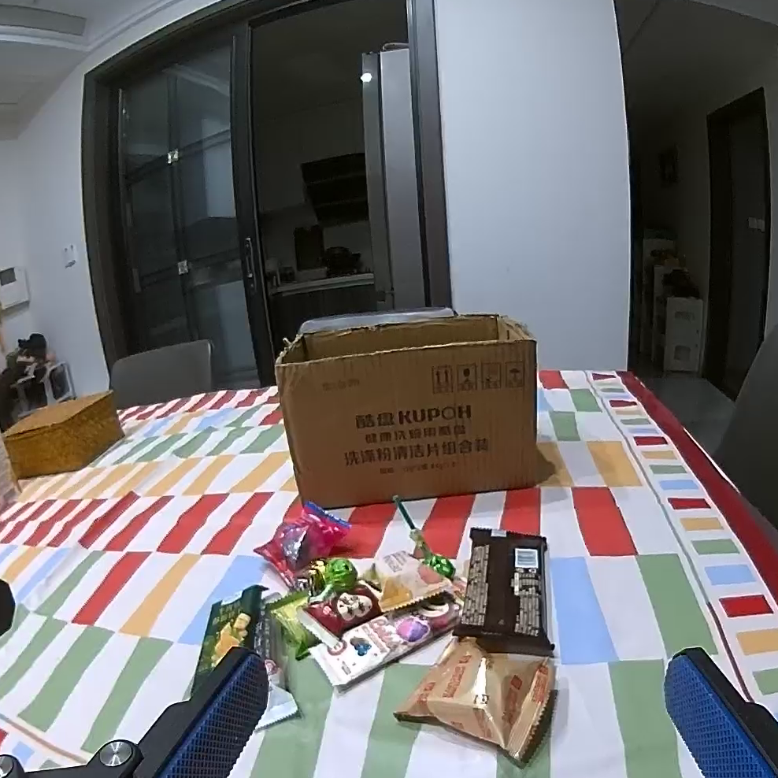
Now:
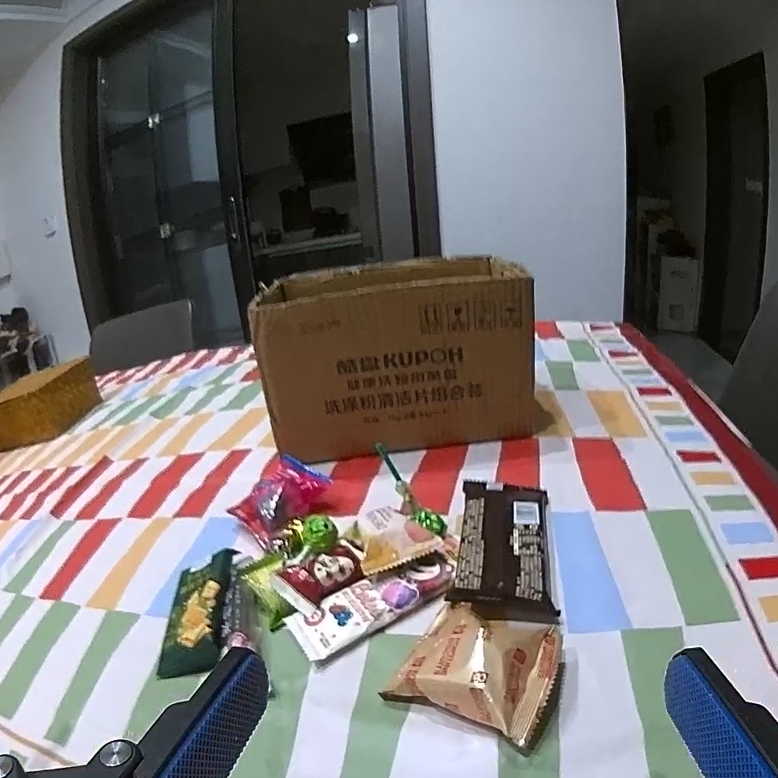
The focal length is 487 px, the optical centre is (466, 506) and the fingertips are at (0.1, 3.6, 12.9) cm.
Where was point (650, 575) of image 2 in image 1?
[637, 613]
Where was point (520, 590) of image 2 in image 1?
[518, 626]
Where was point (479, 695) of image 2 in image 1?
[481, 715]
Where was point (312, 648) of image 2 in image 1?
[334, 675]
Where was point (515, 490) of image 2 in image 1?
[517, 537]
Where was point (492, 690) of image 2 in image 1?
[492, 710]
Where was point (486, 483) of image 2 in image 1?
[491, 530]
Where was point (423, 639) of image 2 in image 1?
[433, 668]
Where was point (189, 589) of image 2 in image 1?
[221, 620]
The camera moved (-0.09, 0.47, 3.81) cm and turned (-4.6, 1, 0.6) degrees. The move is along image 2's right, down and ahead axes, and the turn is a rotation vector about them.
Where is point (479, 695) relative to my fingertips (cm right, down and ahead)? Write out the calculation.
In image 1: (481, 715)
Lens distortion: too large to triangulate
Estimated depth: about 19.5 cm
Right of the camera: about 0.6 cm
Down from the camera: about 8.0 cm
From the fingertips = (right, down, depth) - fingertips = (0.6, 8.0, 19.5) - (0.1, 3.6, 12.9) = (0.5, 4.4, 6.6) cm
Between the fingers? no
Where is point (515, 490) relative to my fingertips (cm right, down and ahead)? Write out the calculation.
In image 1: (517, 537)
Lens distortion: small
With the camera's turn undone = (517, 537) rotated by (4.6, -1, -0.6) degrees = (508, 497)
Disparity in x = 508 - 515 = -7 px, too small to triangulate
Estimated depth: about 35.2 cm
Right of the camera = (x - centre x) * depth / focal length = (515 - 466) * 35.2 / 487 = 3.5 cm
Down from the camera = (y - centre y) * depth / focal length = (490 - 506) * 35.2 / 487 = -1.2 cm
From the fingertips = (right, down, depth) - fingertips = (3.5, -1.2, 35.2) - (0.1, 3.6, 12.9) = (3.4, -4.8, 22.3) cm
Between the fingers? no
